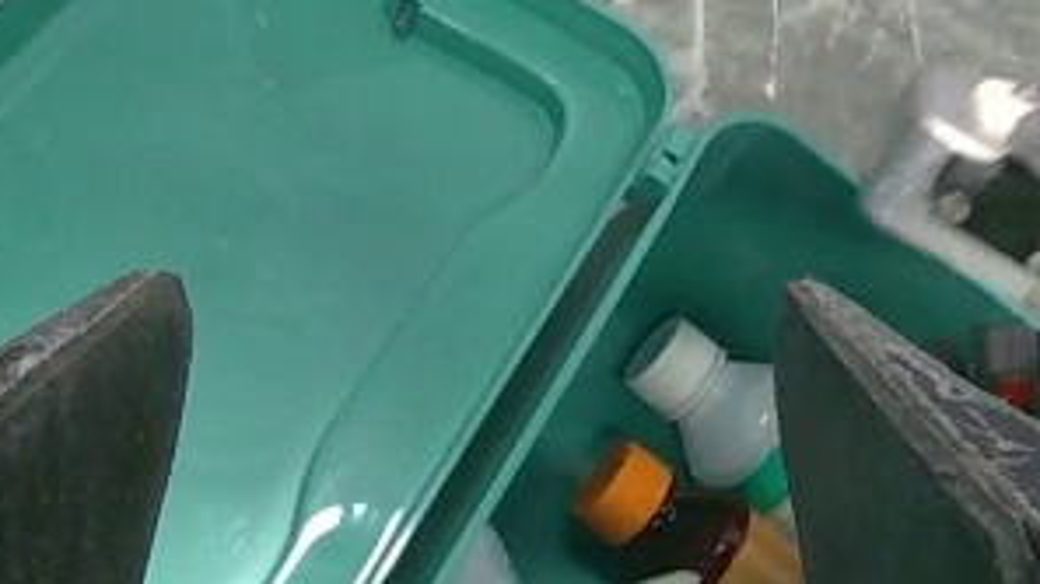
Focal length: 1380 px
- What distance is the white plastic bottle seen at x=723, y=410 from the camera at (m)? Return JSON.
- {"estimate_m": 0.428}
